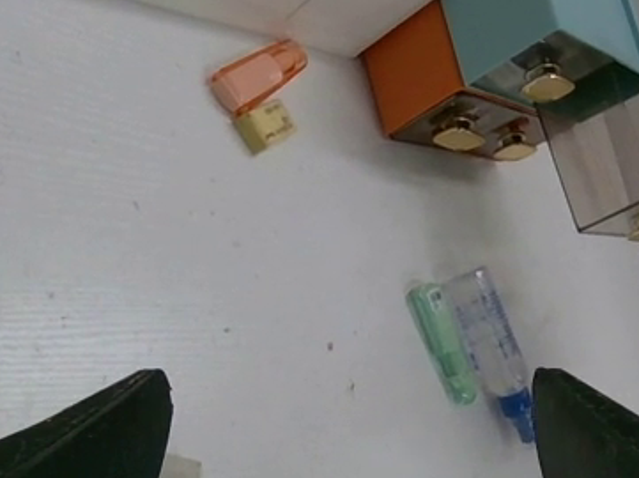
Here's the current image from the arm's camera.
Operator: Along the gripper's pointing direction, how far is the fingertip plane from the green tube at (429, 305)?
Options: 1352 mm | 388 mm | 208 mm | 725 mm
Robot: 208 mm
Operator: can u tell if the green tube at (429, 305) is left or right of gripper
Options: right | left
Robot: right
